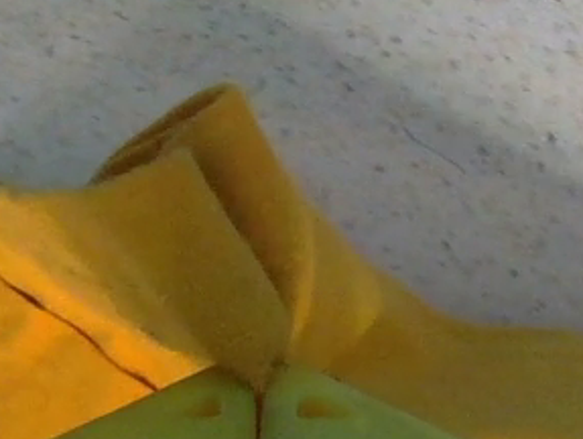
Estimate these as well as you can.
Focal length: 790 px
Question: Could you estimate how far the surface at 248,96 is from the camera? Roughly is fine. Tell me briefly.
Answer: Maybe 28 centimeters.

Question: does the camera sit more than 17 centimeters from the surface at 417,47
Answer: Yes

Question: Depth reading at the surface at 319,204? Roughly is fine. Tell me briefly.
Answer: Around 28 centimeters.

